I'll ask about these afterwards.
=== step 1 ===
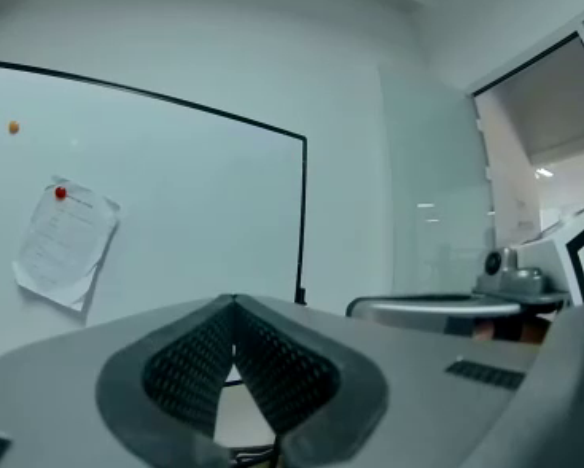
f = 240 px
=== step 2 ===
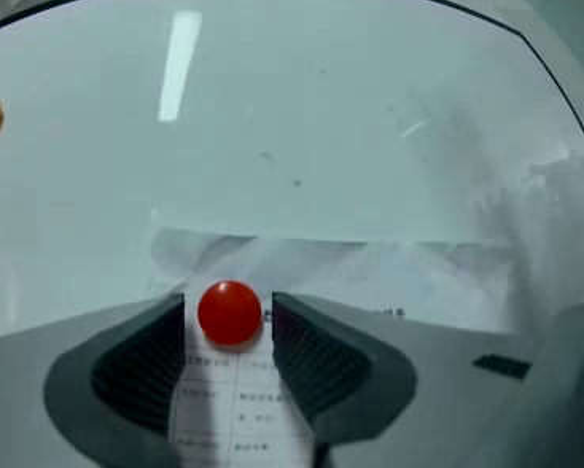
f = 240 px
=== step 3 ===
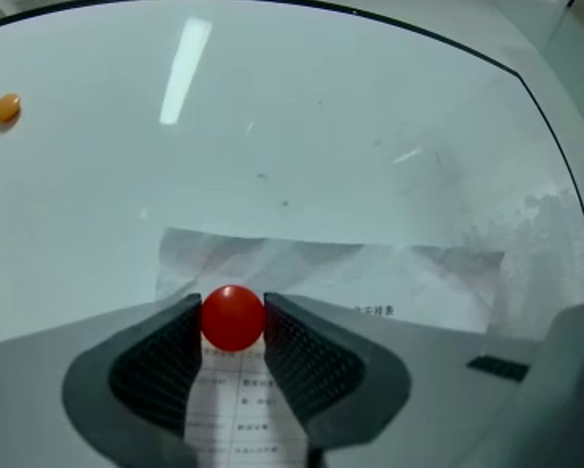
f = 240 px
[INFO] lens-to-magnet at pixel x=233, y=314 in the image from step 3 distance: 108 mm
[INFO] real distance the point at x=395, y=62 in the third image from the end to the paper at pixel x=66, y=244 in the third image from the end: 2353 mm
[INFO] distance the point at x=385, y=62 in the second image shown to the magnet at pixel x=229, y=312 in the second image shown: 232 mm
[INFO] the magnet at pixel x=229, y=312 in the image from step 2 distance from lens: 108 mm
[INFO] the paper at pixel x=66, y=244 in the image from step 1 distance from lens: 431 mm
